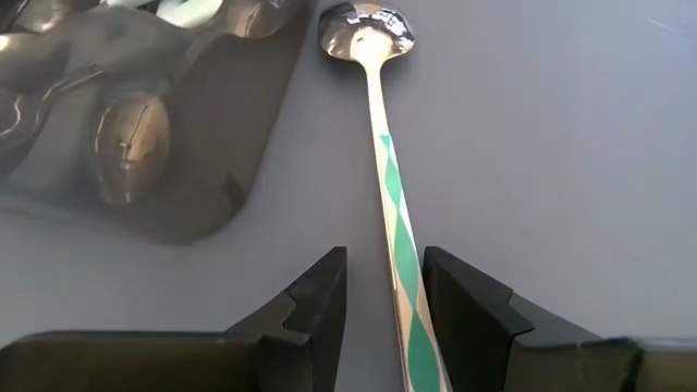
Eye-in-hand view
1. whats the distance to the silver spoon at pixel (384, 173) from the gripper fingers
1.1 inches
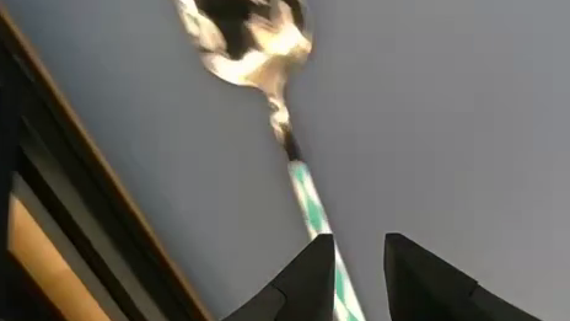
2. whats the distance to the green-and-white striped handle from the gripper fingers
1.5 inches
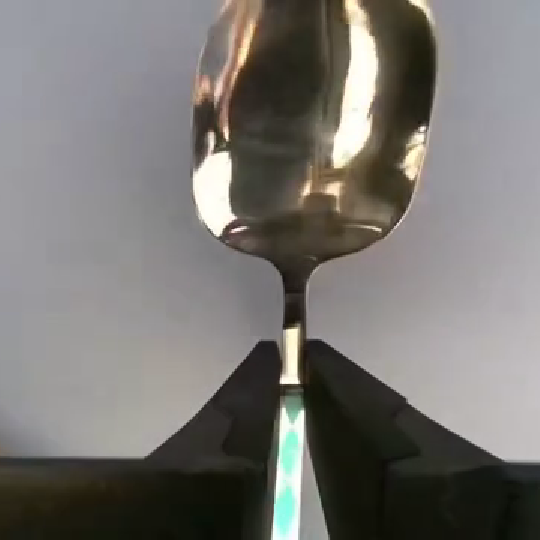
3. whats the distance to the shiny spoon at pixel (312, 126) from the gripper fingers
2.0 inches
